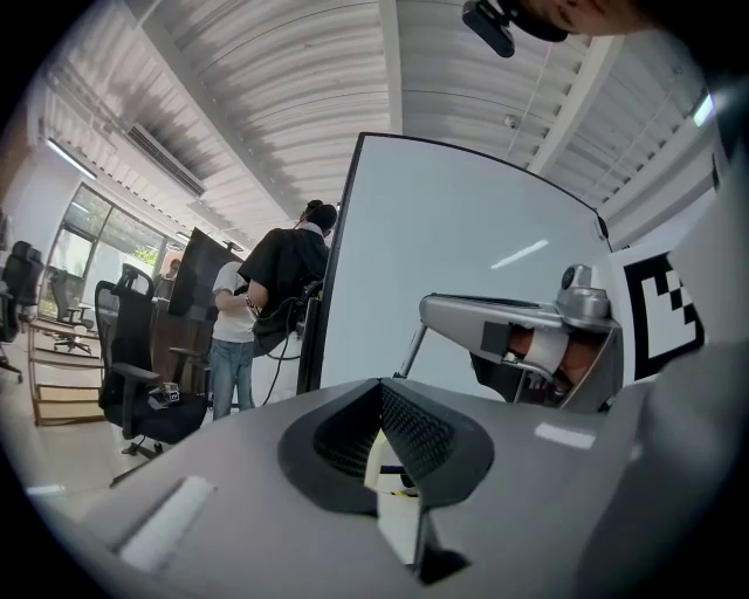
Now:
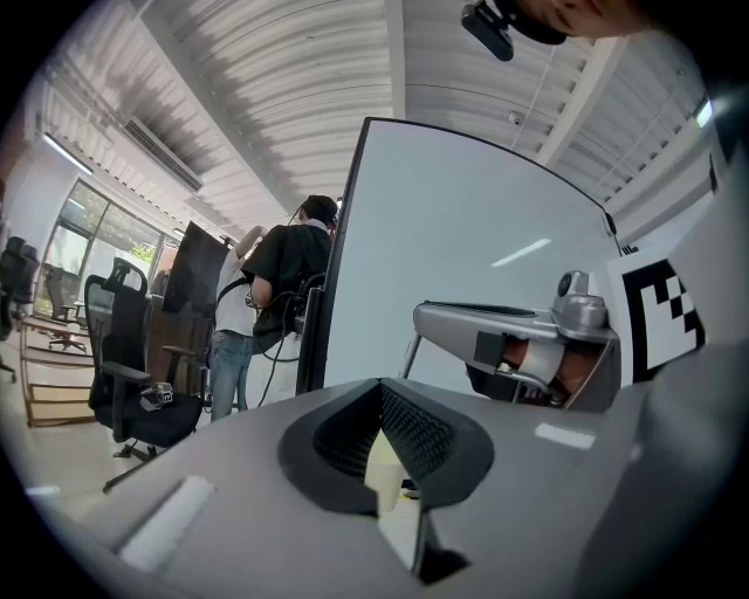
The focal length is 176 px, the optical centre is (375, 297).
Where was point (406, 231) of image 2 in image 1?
[393, 246]
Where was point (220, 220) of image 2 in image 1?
[223, 224]
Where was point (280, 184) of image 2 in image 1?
[281, 189]
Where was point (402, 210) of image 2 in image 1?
[389, 226]
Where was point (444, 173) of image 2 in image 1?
[430, 189]
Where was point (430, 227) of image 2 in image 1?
[414, 242]
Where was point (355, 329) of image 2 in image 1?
[347, 333]
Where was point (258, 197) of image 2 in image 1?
[259, 201]
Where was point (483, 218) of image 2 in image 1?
[466, 231]
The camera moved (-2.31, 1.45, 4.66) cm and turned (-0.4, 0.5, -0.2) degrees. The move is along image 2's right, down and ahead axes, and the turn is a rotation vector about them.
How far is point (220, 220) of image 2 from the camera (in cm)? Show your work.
Match in image 1: (223, 224)
Lens distortion: too large to triangulate
Depth by eye: about 259.3 cm
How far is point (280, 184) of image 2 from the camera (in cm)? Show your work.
Match in image 1: (281, 189)
Lens distortion: too large to triangulate
Depth by eye: about 198.9 cm
